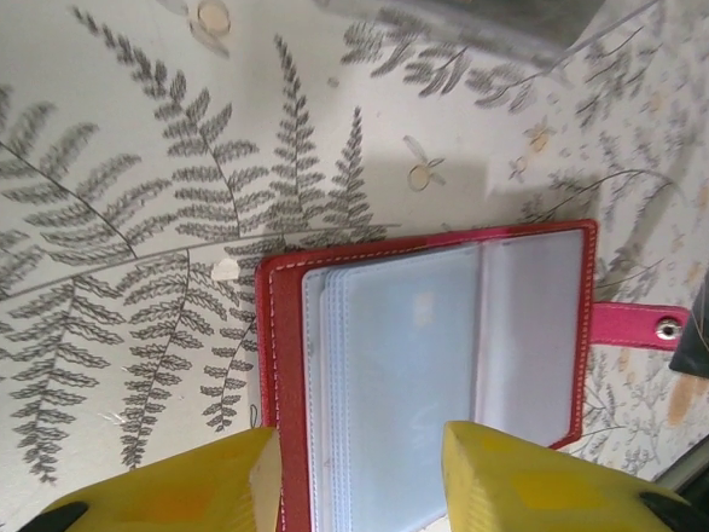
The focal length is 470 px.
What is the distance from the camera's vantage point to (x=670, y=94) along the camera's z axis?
0.240 m

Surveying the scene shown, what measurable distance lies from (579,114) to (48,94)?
0.188 metres

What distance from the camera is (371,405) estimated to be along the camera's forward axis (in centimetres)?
13.7

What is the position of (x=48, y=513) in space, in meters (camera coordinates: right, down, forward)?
(-0.041, 0.033, 0.061)

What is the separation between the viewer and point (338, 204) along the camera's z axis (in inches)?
5.27

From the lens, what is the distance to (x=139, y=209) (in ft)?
0.340

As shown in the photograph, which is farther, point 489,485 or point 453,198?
point 453,198

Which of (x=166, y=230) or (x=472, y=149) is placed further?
(x=472, y=149)

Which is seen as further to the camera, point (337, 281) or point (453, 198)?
point (453, 198)

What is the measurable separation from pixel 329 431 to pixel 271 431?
0.049m

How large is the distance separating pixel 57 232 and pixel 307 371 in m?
0.067

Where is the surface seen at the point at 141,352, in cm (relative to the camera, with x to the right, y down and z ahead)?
(-5.0, 2.0, 10.9)

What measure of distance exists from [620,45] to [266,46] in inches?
6.72

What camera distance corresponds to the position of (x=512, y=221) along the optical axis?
0.182m

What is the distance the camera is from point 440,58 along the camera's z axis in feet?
0.484

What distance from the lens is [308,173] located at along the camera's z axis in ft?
0.416

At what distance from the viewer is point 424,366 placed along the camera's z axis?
0.148 metres
